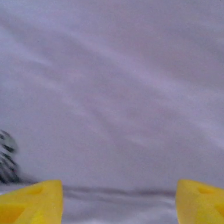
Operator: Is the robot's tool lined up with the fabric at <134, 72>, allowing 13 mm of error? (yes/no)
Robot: no
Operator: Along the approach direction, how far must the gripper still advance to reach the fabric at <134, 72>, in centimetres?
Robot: 8.8 cm
